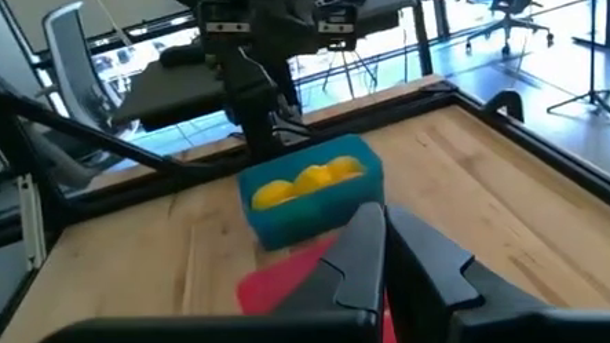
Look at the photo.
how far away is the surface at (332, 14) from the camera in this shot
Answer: Around 20.1 in.
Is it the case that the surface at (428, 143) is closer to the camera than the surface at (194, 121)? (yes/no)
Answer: Yes.
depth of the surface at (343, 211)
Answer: Around 22.6 in.
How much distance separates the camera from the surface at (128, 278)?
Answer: Around 24.2 in.
